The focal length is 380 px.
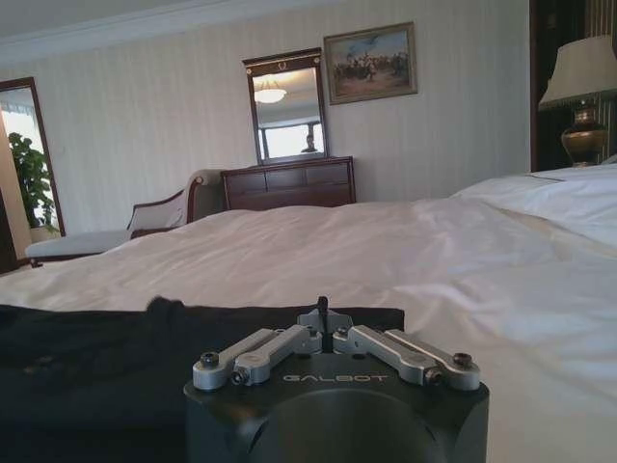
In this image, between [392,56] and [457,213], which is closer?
[457,213]

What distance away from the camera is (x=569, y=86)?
201.9cm

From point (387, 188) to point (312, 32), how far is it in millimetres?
1606

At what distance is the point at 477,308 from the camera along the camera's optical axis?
426 millimetres

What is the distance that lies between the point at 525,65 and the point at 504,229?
3.223 metres

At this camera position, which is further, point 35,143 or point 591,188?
point 35,143

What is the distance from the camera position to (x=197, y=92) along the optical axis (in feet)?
12.266

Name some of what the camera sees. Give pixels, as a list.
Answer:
- cloth [96,358]

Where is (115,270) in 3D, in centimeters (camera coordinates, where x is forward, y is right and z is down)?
(78.7, -39.6, 7.5)

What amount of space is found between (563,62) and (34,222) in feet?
19.963

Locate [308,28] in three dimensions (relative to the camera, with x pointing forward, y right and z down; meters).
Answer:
(3.471, 0.034, -1.910)

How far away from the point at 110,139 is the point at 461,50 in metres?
3.552

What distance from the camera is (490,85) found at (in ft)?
10.848

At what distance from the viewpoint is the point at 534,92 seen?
3.155 m

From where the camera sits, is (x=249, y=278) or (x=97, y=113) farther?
(x=97, y=113)

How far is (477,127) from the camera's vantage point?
11.094 ft

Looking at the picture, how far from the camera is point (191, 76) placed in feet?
12.206

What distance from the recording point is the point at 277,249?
0.803 meters
